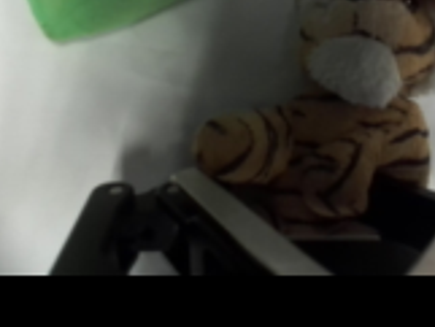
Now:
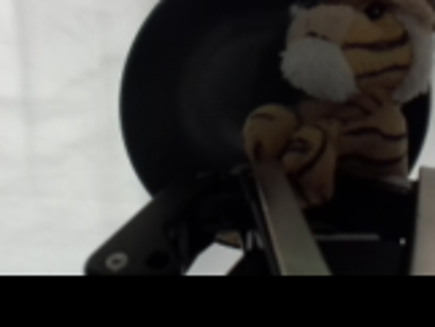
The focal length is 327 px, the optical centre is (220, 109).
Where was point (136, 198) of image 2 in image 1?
out of view
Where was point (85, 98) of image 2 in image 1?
out of view
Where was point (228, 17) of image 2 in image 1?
out of view
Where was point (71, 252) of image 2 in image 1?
out of view
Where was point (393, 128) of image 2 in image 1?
on the gripper
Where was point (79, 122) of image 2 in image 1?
out of view
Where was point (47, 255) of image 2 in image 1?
out of view
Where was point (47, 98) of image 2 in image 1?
out of view
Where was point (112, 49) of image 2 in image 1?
out of view
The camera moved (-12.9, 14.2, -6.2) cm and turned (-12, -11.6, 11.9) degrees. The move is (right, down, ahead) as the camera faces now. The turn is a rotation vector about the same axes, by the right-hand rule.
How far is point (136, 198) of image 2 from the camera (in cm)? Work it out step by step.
In image 1: out of view, so can't triangulate
Estimated depth: about 26.5 cm
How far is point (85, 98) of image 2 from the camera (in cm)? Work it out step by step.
In image 1: out of view, so can't triangulate
Estimated depth: about 24.7 cm
